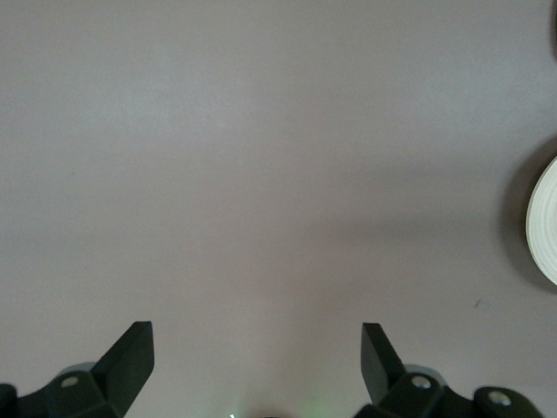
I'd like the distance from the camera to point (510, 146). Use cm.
58.0 cm
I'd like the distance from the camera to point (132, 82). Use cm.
57.2 cm
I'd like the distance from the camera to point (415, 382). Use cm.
10.4 cm
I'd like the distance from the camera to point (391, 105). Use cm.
57.0 cm
